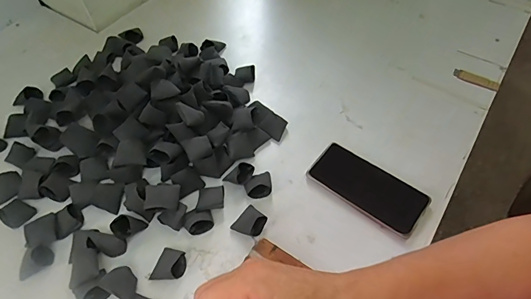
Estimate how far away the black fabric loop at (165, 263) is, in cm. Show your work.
Opposite edges: (152, 270), (185, 270)
Actual size across the view ≈ 4.0 cm
Size in the image = 185 - 152 = 33 px
Focal length ≈ 380 px
Depth = focal length × actual size / size in the image = 380 × 4.0 / 33 = 46.1 cm
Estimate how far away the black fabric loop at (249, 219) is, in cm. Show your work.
Opposite edges: (252, 205), (232, 230)
Actual size across the view ≈ 4.2 cm
Size in the image = √((252 - 232)² + (230 - 205)²) = 32 px
Depth = focal length × actual size / size in the image = 380 × 4.2 / 32 = 49.9 cm
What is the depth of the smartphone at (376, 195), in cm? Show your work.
Opposite edges: (316, 159), (418, 219)
Actual size across the view ≈ 16.7 cm
Size in the image = √((418 - 316)² + (219 - 159)²) = 118 px
Depth = focal length × actual size / size in the image = 380 × 16.7 / 118 = 53.8 cm
